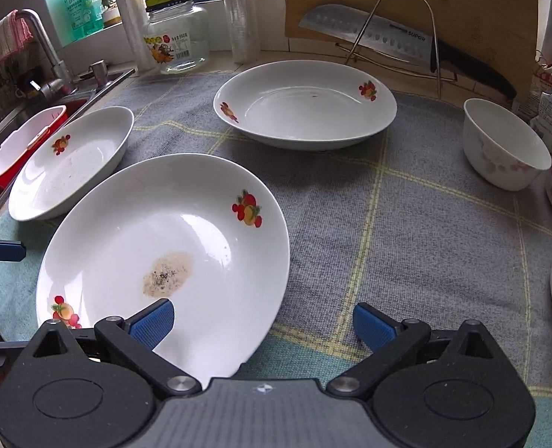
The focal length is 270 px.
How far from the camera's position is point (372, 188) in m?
0.214

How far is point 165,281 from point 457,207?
235 mm

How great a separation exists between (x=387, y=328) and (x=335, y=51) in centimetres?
45.0

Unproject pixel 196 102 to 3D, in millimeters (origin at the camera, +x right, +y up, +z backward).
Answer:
(-94, 148, -303)

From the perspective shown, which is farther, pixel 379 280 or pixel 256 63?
pixel 256 63

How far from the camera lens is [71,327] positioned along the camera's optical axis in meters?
0.141

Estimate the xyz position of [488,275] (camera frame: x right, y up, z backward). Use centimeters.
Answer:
(16.0, -3.6, -16.1)

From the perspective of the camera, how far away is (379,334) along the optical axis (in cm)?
10.4

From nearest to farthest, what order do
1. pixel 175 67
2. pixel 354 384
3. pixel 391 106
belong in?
pixel 354 384
pixel 391 106
pixel 175 67

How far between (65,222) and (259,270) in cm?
16.1

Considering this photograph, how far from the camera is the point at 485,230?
183 mm

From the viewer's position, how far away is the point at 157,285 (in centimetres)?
16.9

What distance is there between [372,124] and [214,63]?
317 mm

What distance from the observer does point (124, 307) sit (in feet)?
0.523

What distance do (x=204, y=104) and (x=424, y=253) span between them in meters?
0.276

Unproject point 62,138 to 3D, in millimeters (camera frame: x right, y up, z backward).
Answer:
(-283, 121, -278)

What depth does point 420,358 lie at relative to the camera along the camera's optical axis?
76 mm

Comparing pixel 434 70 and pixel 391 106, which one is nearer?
pixel 391 106

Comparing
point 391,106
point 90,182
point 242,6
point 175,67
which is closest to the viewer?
point 90,182

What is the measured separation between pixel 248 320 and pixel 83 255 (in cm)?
14.2

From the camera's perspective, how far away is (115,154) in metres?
0.216

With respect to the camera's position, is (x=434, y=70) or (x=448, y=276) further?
(x=434, y=70)

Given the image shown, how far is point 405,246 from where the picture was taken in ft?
0.593
